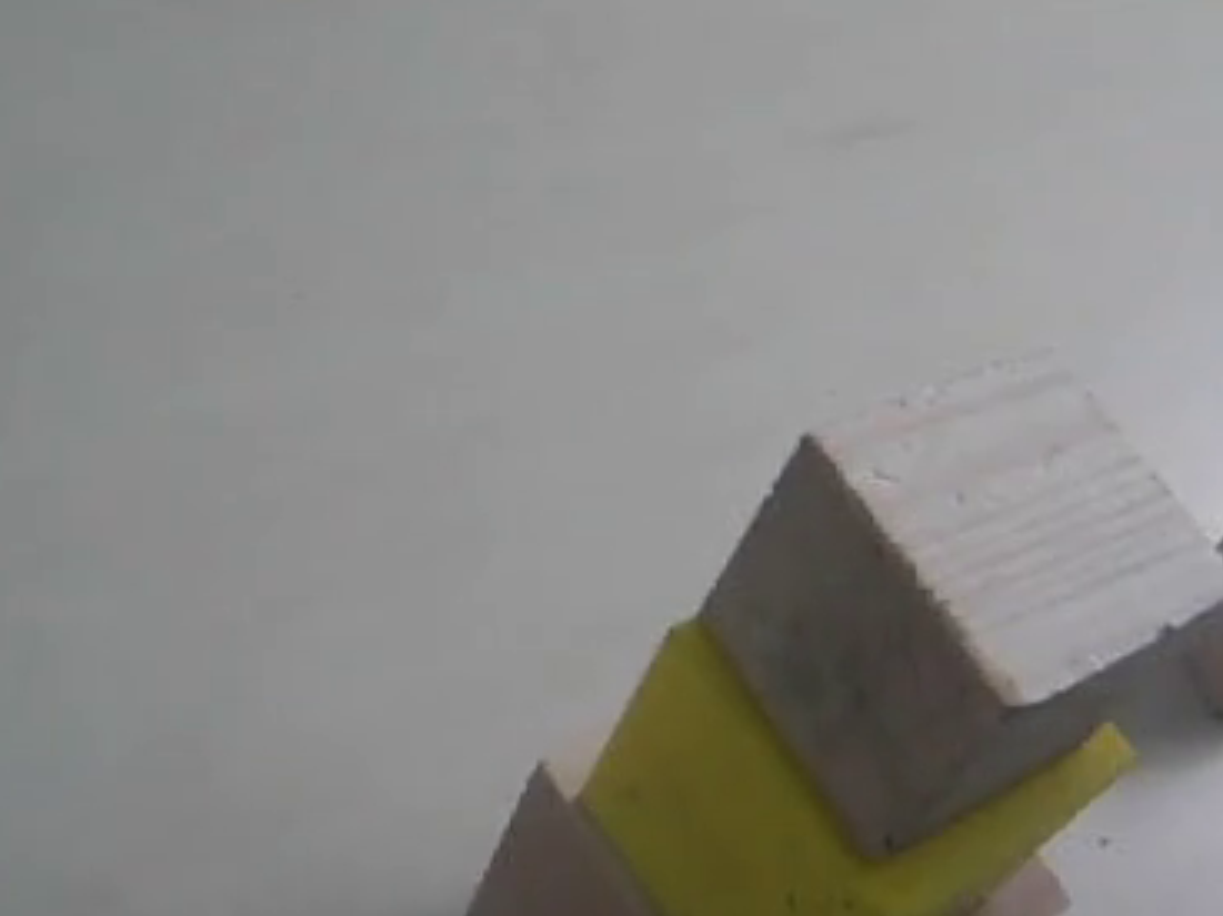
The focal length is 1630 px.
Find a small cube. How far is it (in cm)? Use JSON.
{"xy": [964, 554], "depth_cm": 22.1}
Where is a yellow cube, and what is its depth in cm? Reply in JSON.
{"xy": [734, 844], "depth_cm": 26.8}
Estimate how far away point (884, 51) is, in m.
0.593
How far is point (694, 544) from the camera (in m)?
0.443
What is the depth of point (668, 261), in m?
0.497
